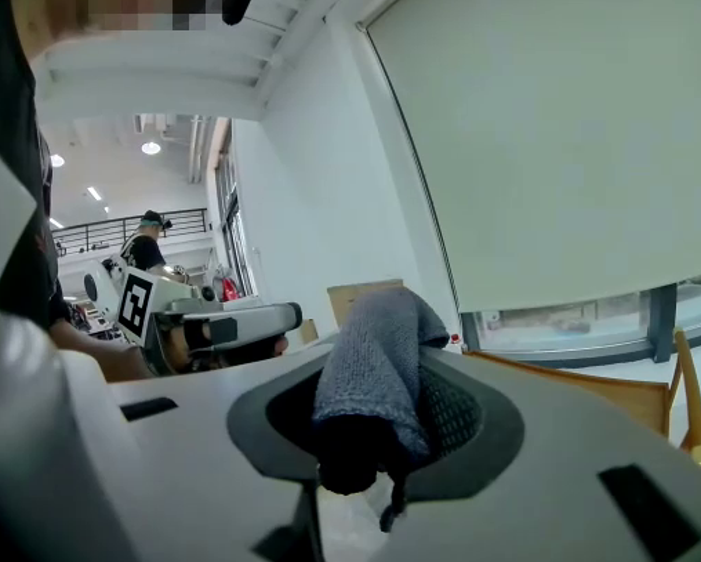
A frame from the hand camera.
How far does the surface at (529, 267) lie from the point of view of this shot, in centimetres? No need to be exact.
63 centimetres.
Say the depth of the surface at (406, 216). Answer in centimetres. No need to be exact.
79 centimetres from the camera.
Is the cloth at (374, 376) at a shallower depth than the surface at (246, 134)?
yes
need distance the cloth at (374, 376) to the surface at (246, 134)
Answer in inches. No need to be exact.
I get 119 inches.
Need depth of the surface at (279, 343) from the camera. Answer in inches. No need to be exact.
Estimated at 8 inches.
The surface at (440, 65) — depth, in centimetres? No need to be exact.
Close to 60 centimetres.
